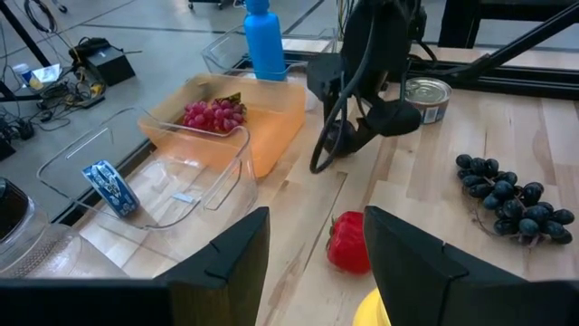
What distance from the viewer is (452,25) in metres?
0.81

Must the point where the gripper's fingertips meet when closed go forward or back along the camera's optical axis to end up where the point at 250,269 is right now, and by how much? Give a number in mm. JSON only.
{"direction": "back", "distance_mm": 35}

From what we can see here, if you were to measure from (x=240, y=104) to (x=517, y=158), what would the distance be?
0.47 meters

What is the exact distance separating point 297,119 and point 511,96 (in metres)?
0.40

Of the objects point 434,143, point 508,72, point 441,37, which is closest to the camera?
point 434,143

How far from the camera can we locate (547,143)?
0.44 metres

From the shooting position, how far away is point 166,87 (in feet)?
8.63

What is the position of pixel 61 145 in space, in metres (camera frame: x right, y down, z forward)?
(-1.738, -0.151, 2.189)

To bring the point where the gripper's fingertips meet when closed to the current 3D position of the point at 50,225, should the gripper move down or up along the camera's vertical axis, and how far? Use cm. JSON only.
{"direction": "down", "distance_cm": 3.0}

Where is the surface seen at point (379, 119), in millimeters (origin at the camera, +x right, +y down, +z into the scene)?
(105, -56, 352)

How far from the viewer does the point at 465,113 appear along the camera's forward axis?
51.4cm

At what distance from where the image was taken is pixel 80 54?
2.80m

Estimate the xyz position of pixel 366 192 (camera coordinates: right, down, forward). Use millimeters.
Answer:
(107, 39, 419)

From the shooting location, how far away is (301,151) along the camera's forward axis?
0.50m

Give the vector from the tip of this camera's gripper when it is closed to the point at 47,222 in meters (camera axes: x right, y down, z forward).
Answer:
(-0.206, 0.027, 0.123)

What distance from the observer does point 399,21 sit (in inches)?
10.62

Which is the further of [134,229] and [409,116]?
[134,229]

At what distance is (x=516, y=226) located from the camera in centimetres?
32.4

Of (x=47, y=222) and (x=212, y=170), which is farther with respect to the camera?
(x=212, y=170)

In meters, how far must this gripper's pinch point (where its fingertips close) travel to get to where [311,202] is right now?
0.31

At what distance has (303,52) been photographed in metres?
0.74

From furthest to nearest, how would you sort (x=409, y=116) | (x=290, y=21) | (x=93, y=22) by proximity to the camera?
(x=93, y=22) → (x=290, y=21) → (x=409, y=116)

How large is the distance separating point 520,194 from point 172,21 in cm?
462.8

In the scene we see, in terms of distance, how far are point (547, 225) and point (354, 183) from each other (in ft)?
0.73

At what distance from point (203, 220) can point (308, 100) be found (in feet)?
1.07

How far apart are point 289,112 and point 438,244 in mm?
431

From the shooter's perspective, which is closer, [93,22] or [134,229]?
[134,229]
